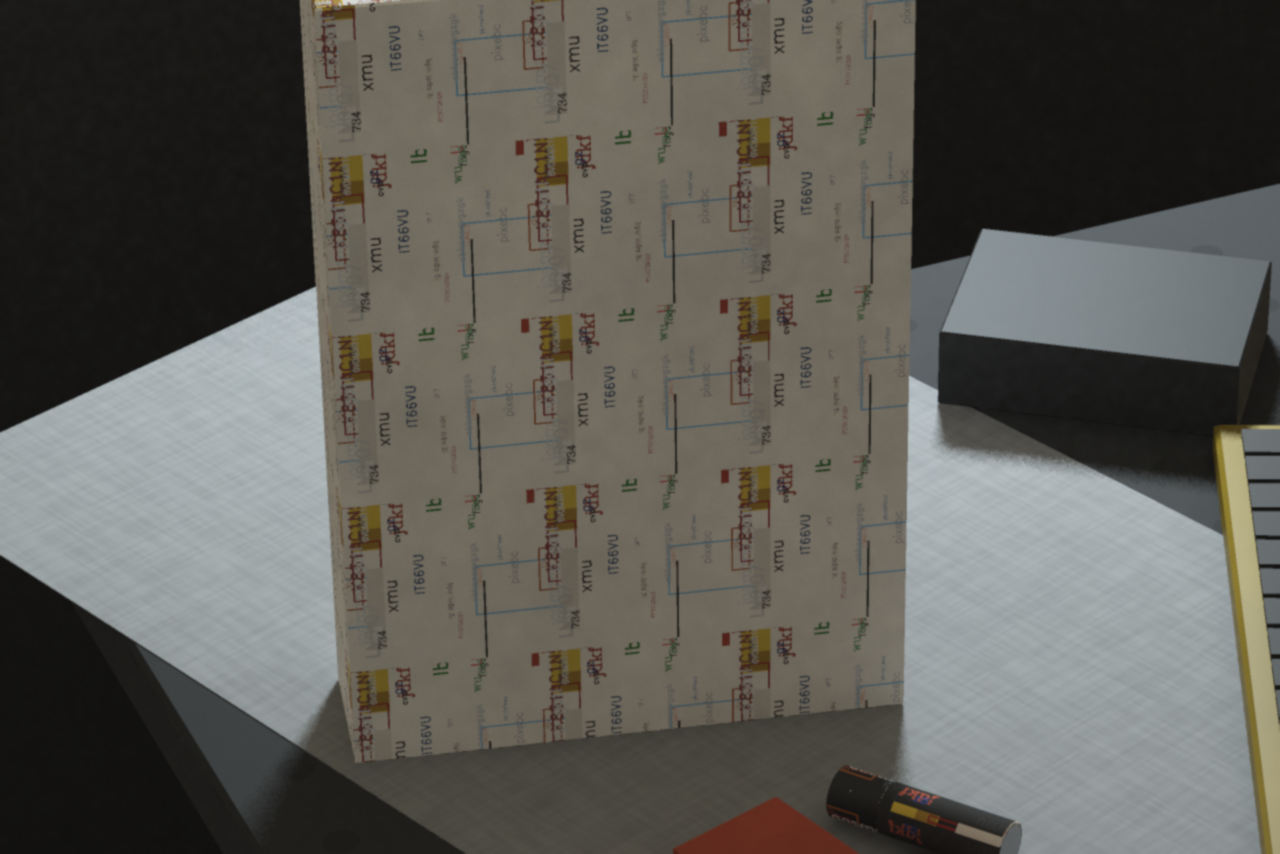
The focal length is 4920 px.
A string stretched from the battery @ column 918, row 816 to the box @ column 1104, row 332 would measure 30 cm.
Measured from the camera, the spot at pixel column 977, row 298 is 189 cm away.
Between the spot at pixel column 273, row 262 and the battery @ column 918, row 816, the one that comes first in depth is the battery @ column 918, row 816.
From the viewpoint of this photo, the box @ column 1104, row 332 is 187 cm away.
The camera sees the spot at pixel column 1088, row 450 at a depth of 186 cm.
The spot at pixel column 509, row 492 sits 165 cm from the camera.
